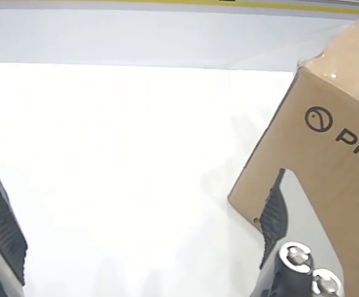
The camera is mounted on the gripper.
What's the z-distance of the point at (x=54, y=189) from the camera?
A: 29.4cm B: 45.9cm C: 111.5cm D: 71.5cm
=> A
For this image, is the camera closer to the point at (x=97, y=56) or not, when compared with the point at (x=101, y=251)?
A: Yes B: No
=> B
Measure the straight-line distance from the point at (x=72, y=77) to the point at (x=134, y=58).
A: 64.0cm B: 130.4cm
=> B
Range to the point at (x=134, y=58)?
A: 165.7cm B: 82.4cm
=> A
